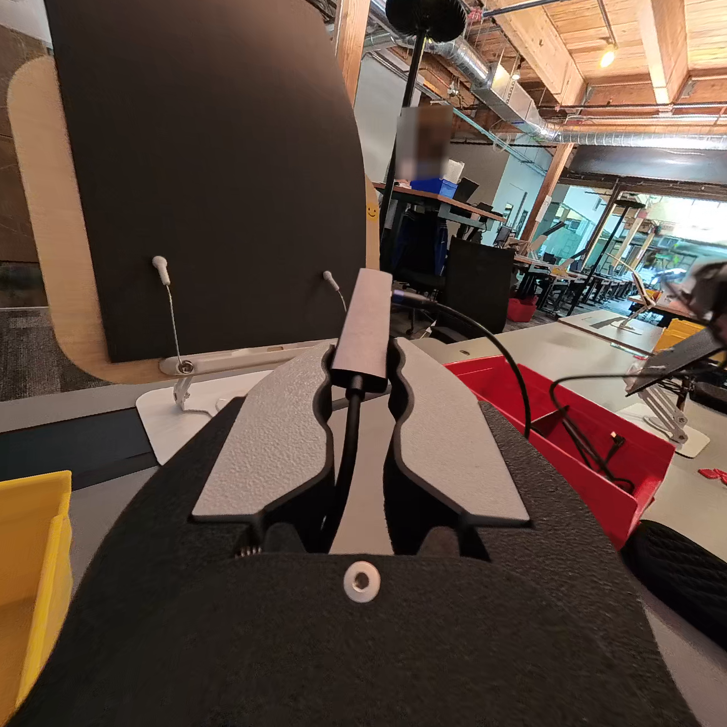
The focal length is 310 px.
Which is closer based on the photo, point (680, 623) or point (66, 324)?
point (66, 324)

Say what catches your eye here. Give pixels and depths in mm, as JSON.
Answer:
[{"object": "hub", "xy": [363, 323], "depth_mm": 137}, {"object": "white stand", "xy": [172, 411], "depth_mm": 411}, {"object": "grey bench", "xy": [527, 343], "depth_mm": 1231}, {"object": "red bin", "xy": [585, 472], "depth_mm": 338}]

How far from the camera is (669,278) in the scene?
1.060ft

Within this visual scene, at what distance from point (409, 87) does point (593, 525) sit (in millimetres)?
2209

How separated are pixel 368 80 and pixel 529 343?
5204 millimetres

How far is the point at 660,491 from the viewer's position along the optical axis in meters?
0.52

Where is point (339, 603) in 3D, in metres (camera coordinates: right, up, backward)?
(-0.004, -0.036, -0.047)

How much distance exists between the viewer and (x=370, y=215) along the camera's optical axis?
418 millimetres

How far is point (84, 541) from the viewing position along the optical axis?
26.0 cm

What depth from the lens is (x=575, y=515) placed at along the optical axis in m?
0.06

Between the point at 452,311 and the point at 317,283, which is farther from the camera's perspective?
the point at 317,283

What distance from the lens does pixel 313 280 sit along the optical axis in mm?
366

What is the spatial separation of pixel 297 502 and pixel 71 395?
49.2cm

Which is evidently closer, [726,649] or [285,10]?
[726,649]

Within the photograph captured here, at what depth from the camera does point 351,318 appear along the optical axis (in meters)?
0.14

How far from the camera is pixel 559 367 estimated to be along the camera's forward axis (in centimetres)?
105.1

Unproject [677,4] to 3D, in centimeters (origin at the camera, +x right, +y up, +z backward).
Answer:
(303.8, 347.7, -299.0)

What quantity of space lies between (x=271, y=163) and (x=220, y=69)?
8.5 centimetres
